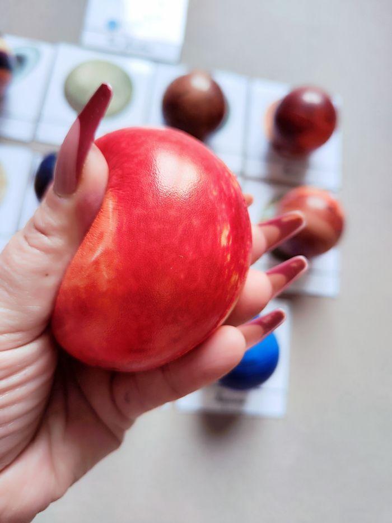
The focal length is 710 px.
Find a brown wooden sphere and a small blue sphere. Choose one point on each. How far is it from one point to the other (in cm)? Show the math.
Brown wooden sphere: pixel (194, 104), depth ≈ 32.3 cm
Small blue sphere: pixel (254, 365), depth ≈ 30.6 cm
Difference across the image ≈ 11.9 cm
Depth difference = 32.3 − 30.6 = 1.7 cm
Distance = √(difference across the image² + depth difference²) = √(11.9² + 1.7²) = 12.0 cm
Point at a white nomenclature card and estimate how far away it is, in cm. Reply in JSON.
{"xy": [318, 264], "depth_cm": 34.9}
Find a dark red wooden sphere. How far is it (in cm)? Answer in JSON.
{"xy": [315, 220], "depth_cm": 31.9}
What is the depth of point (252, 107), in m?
0.368
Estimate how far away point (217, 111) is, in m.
0.328
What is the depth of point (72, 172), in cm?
20.8
